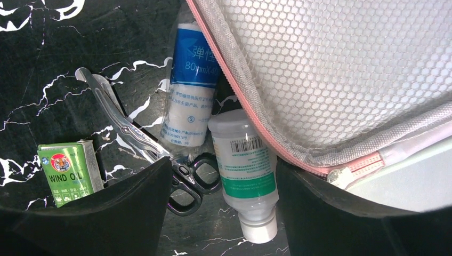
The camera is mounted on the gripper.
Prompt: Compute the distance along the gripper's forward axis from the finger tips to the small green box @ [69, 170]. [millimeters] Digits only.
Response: 8

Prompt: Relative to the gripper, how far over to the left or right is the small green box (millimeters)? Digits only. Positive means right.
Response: -112

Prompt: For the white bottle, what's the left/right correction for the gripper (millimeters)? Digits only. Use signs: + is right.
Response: 21

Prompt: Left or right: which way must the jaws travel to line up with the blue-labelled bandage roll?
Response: left

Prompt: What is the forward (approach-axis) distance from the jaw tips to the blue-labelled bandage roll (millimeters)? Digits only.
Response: 36

